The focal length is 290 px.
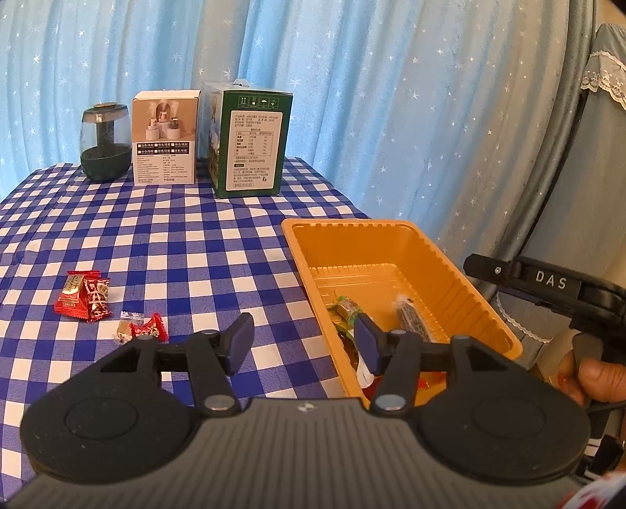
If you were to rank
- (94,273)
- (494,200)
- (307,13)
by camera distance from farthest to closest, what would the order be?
(494,200)
(307,13)
(94,273)

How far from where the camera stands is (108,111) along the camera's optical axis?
1.485 feet

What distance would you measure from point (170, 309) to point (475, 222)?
3.756ft

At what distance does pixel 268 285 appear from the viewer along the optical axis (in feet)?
1.192

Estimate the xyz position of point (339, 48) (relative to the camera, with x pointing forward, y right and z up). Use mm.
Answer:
(699, 98, 574)

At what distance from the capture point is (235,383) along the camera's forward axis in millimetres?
245

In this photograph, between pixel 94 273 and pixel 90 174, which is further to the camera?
pixel 90 174

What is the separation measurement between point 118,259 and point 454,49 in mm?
988

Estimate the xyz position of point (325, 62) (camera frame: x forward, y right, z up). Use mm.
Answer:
(665, 54, 491)

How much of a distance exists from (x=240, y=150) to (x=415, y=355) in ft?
1.561

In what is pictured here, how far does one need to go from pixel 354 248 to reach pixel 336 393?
216 mm

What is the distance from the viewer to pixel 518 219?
3.181 feet

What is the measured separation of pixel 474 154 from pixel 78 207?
119.4 centimetres

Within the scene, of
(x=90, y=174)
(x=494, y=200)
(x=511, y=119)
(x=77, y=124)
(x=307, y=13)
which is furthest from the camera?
(x=494, y=200)

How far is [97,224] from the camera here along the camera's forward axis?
0.386m

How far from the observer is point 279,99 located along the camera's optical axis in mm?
459

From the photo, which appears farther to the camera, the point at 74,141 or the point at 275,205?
the point at 74,141

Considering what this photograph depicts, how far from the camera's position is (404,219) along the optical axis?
3.186ft

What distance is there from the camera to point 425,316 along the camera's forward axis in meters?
0.360

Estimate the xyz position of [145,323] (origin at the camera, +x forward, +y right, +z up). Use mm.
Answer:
(273, -171, -81)

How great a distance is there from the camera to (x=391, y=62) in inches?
27.09

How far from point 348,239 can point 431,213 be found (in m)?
0.785

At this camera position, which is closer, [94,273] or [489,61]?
[94,273]
